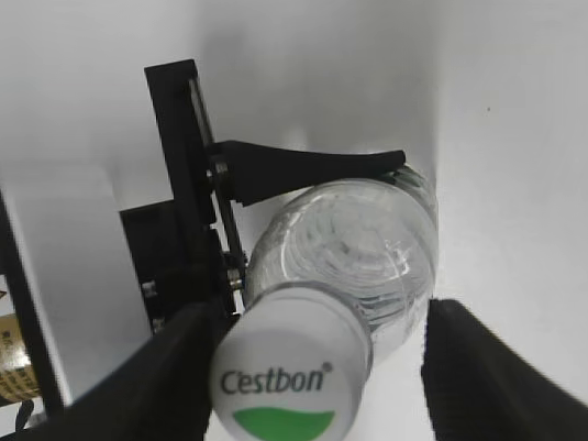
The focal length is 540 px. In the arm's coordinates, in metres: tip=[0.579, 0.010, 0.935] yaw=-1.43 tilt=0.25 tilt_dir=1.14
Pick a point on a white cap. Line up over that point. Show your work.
White cap: pixel (290, 370)
Spot straight below the gripper: (320, 341)
Error right in the picture ≈ -0.004 m
Error up in the picture ≈ 0.002 m
Picture right, in the arm's axes = (cos(yaw), sin(yaw)) = (cos(-1.43), sin(-1.43)) = (0.140, -0.990)
Picture up, in the arm's axes = (-sin(yaw), cos(yaw)) = (0.990, 0.140)
Move = error right × picture right + error up × picture up = -0.004 × (0.140, -0.990) + 0.002 × (0.990, 0.140) = (0.001, 0.004) m
New position = tip + move = (0.579, 0.010) + (0.001, 0.004) = (0.580, 0.014) m
Distance to move = √(0.001² + 0.004²) = 0.004 m
Lined up before moving (within 0.02 m)? 0.004 < 0.02, so yes
